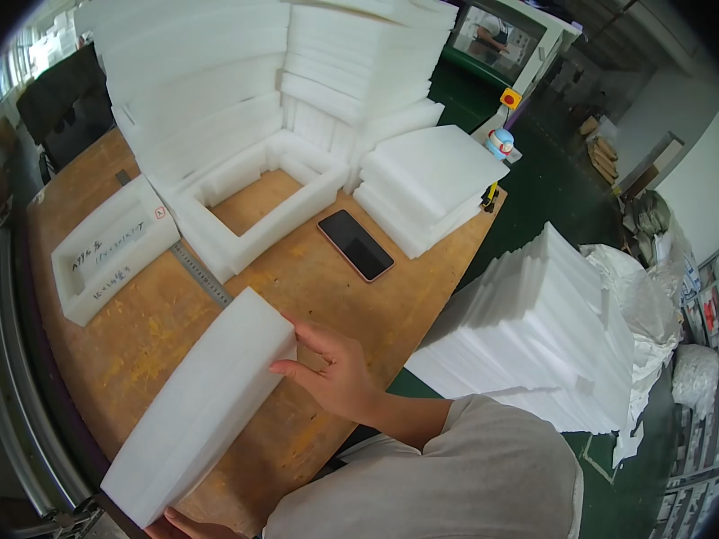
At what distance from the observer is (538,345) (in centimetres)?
52.9

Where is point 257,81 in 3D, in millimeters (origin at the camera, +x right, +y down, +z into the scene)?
(-191, -366, 413)

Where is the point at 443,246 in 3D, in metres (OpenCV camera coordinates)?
(0.193, -0.055, 0.616)

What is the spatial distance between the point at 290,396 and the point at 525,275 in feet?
1.926

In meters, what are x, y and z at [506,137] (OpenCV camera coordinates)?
(0.412, -0.378, 0.635)

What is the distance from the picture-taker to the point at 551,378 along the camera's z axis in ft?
1.873

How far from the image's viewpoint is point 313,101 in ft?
1.483

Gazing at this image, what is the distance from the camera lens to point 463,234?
0.651 m

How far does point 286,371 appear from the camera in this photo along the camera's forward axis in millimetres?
264

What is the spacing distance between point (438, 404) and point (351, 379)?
5.67 inches

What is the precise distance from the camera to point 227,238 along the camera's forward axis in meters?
0.397

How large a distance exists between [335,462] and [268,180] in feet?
2.009

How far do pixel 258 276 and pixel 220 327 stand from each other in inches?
9.88

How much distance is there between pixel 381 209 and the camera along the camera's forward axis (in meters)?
0.551

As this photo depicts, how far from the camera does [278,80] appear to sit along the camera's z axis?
0.441m

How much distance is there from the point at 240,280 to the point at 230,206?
0.178 meters

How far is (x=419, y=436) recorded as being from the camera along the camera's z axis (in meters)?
0.307

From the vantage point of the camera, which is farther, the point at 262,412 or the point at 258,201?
the point at 258,201

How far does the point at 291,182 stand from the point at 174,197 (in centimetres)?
28.1

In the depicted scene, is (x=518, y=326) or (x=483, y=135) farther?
(x=483, y=135)

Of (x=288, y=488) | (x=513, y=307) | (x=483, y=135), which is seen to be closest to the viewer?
(x=288, y=488)

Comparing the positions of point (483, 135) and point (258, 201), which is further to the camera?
point (483, 135)

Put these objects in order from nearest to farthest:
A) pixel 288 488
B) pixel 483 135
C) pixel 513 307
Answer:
pixel 288 488
pixel 513 307
pixel 483 135
